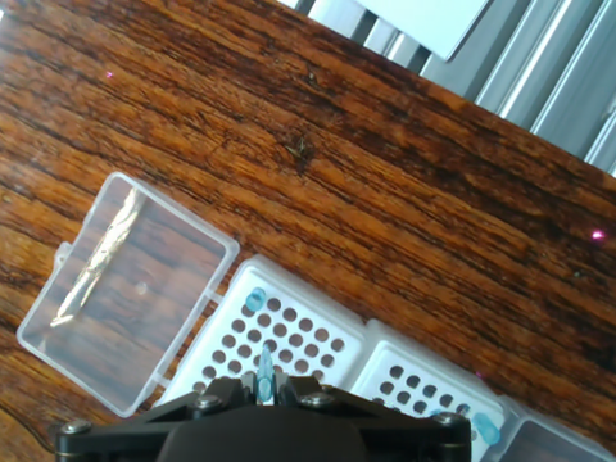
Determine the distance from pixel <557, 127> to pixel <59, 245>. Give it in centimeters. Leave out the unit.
32.9

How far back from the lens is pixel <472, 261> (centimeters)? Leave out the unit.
37.9

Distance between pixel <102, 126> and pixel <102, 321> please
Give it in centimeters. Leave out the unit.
12.8

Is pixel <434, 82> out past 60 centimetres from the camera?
no

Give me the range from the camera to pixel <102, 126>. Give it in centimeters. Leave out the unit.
37.0

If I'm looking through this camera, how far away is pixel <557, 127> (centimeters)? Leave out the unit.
37.3

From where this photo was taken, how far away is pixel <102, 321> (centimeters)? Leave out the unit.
37.8

